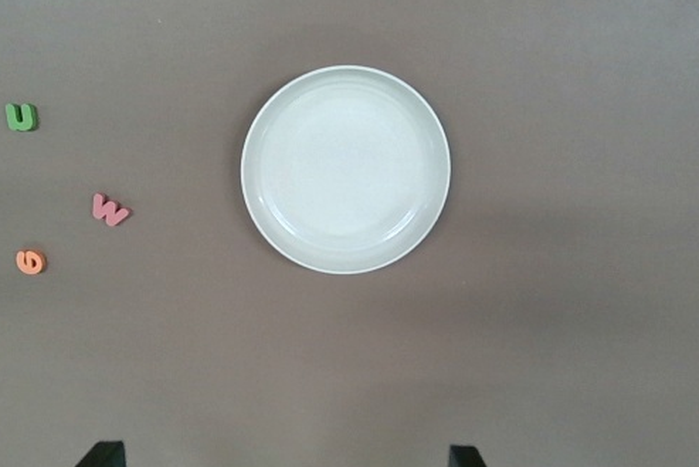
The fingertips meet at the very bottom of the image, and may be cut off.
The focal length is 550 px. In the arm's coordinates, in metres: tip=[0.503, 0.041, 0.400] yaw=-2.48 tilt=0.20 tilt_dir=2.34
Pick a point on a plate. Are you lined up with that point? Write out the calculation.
Plate: pixel (345, 171)
Going straight down, the gripper lands at: (304, 194)
Gap right in the image ≈ 0.041 m
Gap up in the image ≈ 0.023 m
Image right, in the arm's axes = (cos(yaw), sin(yaw)) = (cos(-2.48), sin(-2.48)) = (-0.789, -0.614)
Image up, in the arm's axes = (-sin(yaw), cos(yaw)) = (0.614, -0.789)
Move = gap right * image right + gap up * image up = 0.041 * (-0.789, -0.614) + 0.023 * (0.614, -0.789) = (-0.018, -0.043) m
Target = tip + move = (0.503, 0.041) + (-0.018, -0.043) = (0.485, -0.002) m
Length of the move = sqrt((-0.018)^2 + (-0.043)^2) = 0.047 m
Lined up (within 0.02 m)? 0.047 >= 0.02, so no
